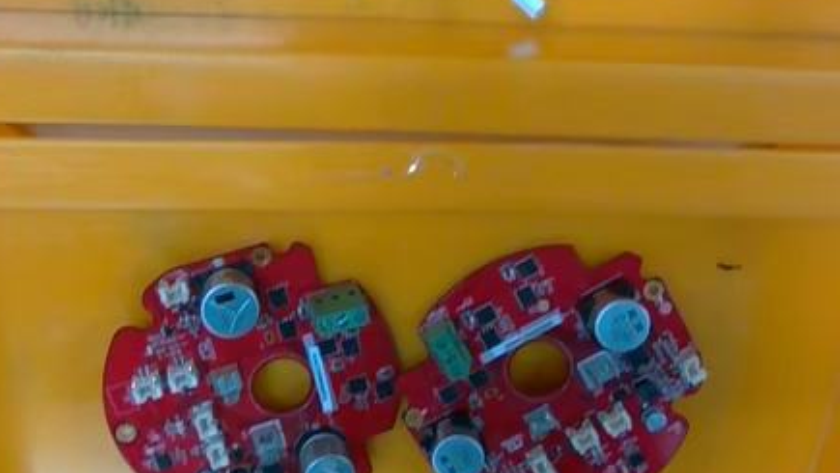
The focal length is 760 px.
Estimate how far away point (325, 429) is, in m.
0.244
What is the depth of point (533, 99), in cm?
15.3
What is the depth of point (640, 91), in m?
0.153
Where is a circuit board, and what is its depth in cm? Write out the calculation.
Location: (626, 352)
Opposite edges: (422, 451), (680, 317)
Size in the image = √((680 − 422)² + (451 − 317)²) = 291 px
Real size ≈ 9.0 cm
Distance = focal length × real size / size in the image = 760 × 9.0 / 291 = 23.5 cm
